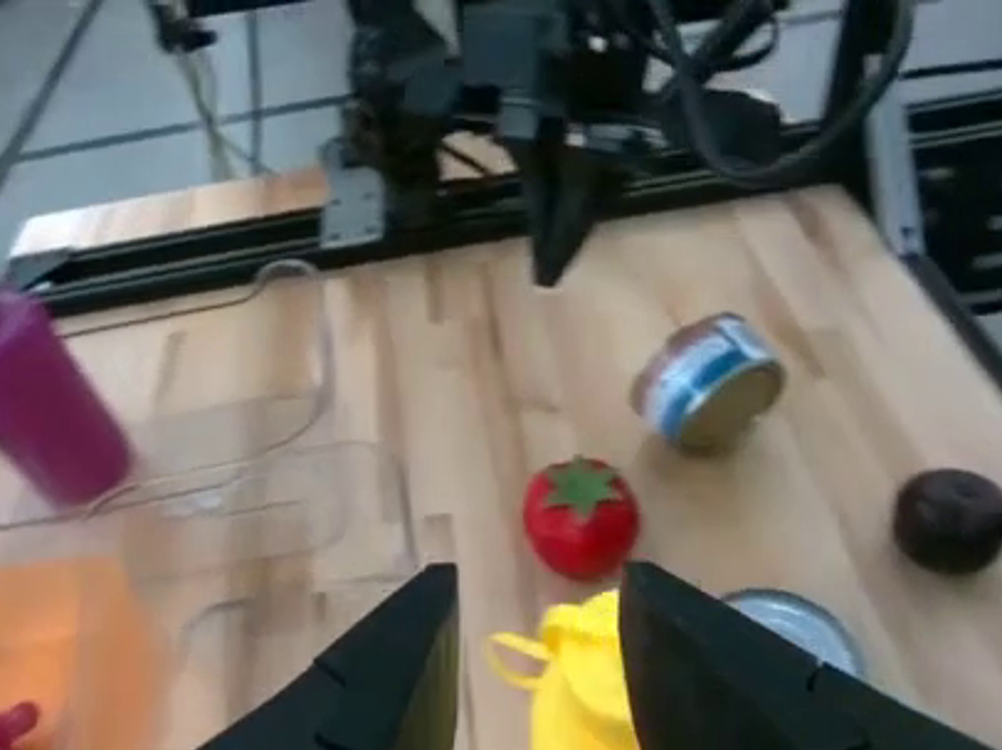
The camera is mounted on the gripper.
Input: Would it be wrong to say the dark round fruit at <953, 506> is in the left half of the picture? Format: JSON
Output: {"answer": "yes"}
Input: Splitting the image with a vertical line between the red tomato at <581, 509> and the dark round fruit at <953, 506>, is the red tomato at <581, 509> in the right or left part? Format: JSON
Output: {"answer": "left"}
